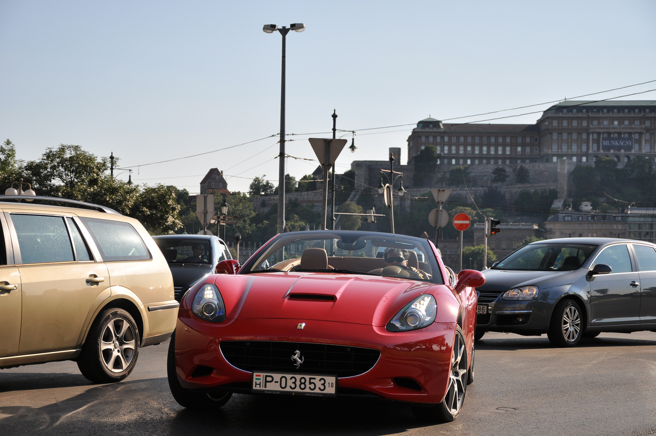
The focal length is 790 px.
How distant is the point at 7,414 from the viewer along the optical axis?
4926 millimetres

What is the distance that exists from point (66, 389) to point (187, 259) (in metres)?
6.63

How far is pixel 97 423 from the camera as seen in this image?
473 cm

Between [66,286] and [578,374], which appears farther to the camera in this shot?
[578,374]

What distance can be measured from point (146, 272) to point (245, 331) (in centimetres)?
265

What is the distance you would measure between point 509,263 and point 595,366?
349cm

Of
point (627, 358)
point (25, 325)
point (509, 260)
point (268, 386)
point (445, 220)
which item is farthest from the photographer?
point (445, 220)

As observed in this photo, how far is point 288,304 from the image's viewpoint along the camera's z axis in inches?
185

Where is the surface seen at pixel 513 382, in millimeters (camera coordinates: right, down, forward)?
(1634, 1455, 6930)

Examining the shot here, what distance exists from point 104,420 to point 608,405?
3.63 meters

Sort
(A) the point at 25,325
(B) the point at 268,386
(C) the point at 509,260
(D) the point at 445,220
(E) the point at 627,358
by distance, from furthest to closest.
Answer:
(D) the point at 445,220 → (C) the point at 509,260 → (E) the point at 627,358 → (A) the point at 25,325 → (B) the point at 268,386

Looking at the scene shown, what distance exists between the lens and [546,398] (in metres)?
6.11

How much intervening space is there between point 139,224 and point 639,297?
721 cm

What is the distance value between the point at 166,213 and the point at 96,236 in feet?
136

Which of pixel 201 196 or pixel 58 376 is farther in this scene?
pixel 201 196

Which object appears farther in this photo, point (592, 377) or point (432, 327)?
point (592, 377)

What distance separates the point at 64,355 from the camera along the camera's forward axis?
593cm

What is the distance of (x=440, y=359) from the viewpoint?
15.0 feet

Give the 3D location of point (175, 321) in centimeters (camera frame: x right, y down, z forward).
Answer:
(-145, 98, 745)

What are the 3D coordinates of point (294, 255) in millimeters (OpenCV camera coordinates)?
(-265, 292, 6148)

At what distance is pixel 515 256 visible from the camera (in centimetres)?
1165

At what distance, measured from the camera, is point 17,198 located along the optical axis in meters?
6.14

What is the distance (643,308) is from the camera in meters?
11.0
